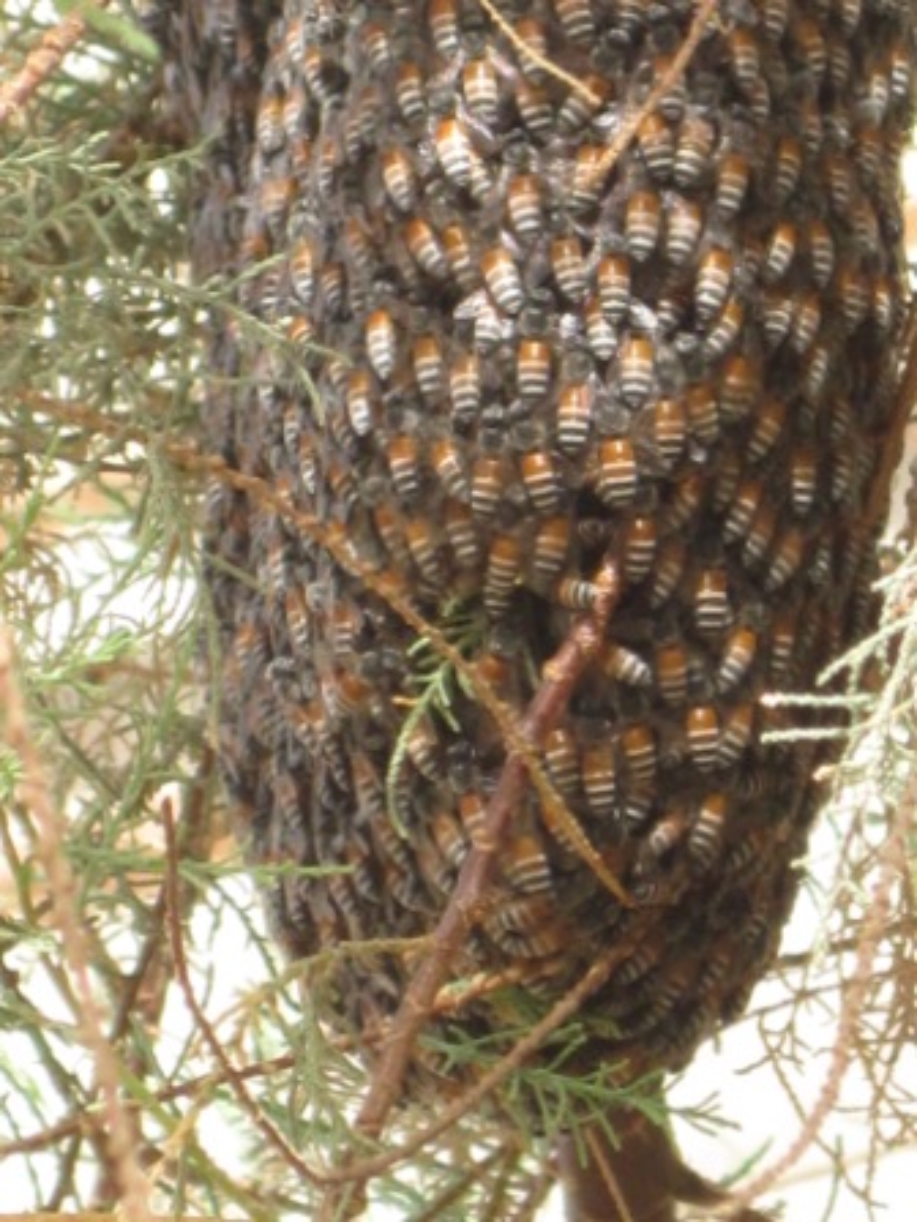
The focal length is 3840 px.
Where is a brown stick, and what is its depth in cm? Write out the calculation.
Location: (484, 855)
Edge pixels: (364, 1127), (609, 565)
Size in pixels = sqrt((609 - 364)**2 + (1127 - 565)**2) = 613 px
Actual size ~ 5.7 cm
Distance = focal length * actual size / size in pixels = 3840 * 5.7 / 613 = 35.7 cm
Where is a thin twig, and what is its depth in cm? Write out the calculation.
Location: (383, 593)
Edge pixels: (45, 396), (629, 898)
Size in pixels = sqrt((629 - 45)**2 + (898 - 396)**2) = 770 px
Actual size ~ 7.0 cm
Distance = focal length * actual size / size in pixels = 3840 * 7.0 / 770 = 34.9 cm
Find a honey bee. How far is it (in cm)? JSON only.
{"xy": [500, 574], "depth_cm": 35.6}
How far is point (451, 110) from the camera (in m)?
0.357
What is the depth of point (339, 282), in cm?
36.5
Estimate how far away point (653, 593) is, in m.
0.356
